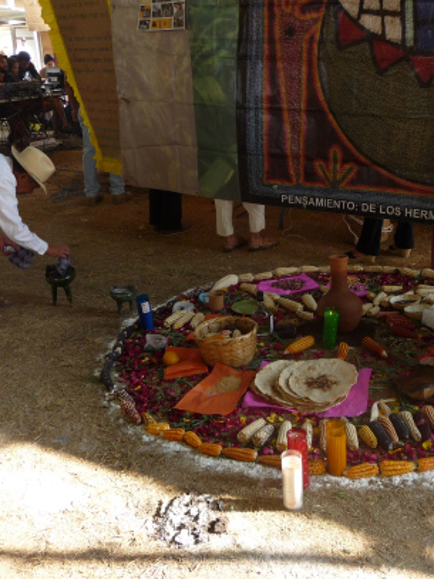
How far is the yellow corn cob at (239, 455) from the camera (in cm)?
337.5
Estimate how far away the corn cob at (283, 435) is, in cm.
346.9
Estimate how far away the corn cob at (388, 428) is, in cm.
354.2
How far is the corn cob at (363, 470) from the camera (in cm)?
322.9
